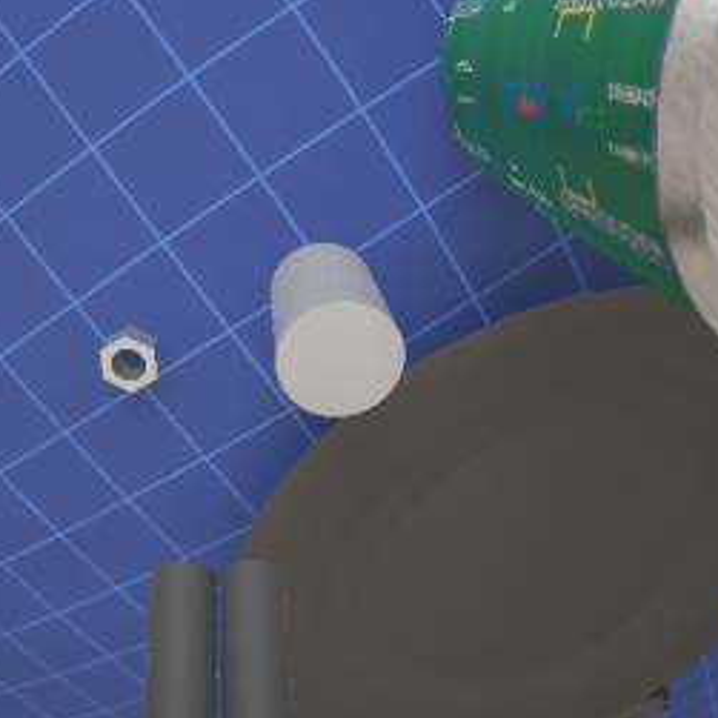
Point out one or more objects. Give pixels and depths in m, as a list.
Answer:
- plate (536, 527): 0.244 m
- cylinder (333, 333): 0.150 m
- nut (124, 370): 0.190 m

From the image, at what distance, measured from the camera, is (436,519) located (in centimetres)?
23.4

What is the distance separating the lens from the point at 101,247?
0.576 ft

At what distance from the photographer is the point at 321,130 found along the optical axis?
17.1cm

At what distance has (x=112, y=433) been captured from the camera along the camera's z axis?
0.204 meters

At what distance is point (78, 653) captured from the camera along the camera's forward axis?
9.94 inches
